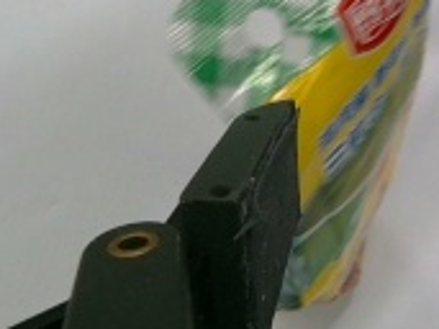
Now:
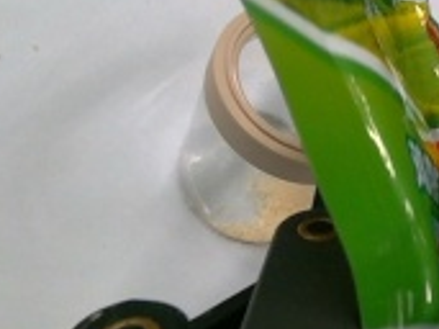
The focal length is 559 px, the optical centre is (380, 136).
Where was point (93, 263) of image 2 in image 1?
[429, 168]
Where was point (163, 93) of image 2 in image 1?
out of view
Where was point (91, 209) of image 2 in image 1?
[420, 129]
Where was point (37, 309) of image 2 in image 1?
[398, 196]
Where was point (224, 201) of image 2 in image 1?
out of view
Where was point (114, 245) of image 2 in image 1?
out of view
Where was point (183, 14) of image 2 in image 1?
out of view
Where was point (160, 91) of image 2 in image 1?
out of view
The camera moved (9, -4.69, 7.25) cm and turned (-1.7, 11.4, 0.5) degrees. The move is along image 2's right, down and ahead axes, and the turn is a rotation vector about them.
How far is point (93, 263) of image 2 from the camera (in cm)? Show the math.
Match in image 1: (429, 168)
Lens distortion: small
Corrected for the turn = (429, 168) rotated by (1.7, -11.4, -0.5) degrees = (318, 151)
Shift in x = 318 - 93 = 225 px
Pixels from centre = 318 - 380 = -62 px
Depth = (focal length · move right - pixels from centre · move ahead) / shift = (559 · 9 - (-62) · 7.25) / 225 = (5031 - (-449.5)) / 225 = 5480.5 / 225 = 24.4 cm
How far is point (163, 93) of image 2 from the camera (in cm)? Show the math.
Match in image 1: out of view, so can't triangulate
Depth by eye ≈ 29.7 cm
